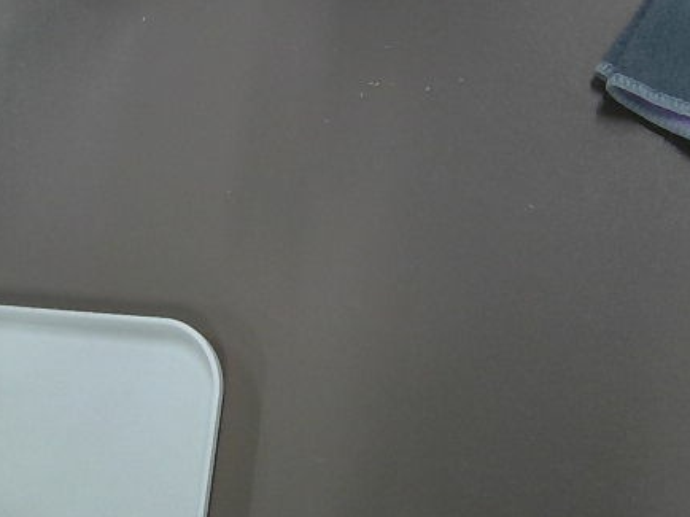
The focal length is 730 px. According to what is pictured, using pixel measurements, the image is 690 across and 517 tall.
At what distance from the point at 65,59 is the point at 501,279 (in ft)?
0.917

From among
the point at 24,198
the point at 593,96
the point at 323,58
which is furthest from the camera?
the point at 24,198

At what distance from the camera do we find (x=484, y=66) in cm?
35.2

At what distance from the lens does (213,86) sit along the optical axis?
39.3 cm

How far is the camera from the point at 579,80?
338 millimetres

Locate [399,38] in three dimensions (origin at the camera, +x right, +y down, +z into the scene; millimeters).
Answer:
(28, -111, 367)

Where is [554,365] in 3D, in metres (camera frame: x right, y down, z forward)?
(0.091, 0.046, 0.320)

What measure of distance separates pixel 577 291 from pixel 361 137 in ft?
0.417

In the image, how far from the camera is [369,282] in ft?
1.149

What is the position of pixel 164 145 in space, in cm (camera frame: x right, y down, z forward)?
(-9.7, -6.1, 39.5)

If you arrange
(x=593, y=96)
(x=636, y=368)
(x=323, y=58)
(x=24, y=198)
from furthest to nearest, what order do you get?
(x=24, y=198) > (x=323, y=58) > (x=593, y=96) > (x=636, y=368)

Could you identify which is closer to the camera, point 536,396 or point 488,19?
point 536,396

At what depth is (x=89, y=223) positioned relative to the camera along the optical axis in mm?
400

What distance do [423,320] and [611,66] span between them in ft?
0.467

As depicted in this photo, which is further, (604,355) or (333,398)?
(333,398)

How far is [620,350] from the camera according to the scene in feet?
1.029

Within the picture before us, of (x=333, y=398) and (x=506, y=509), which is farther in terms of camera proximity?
(x=333, y=398)

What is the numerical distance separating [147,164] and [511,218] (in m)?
0.195

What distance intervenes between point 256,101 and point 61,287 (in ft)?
0.478

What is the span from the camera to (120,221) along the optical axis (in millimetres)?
395

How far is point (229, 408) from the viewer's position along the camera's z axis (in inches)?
14.15

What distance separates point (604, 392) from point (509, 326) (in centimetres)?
4.8

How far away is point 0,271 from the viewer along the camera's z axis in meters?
0.412
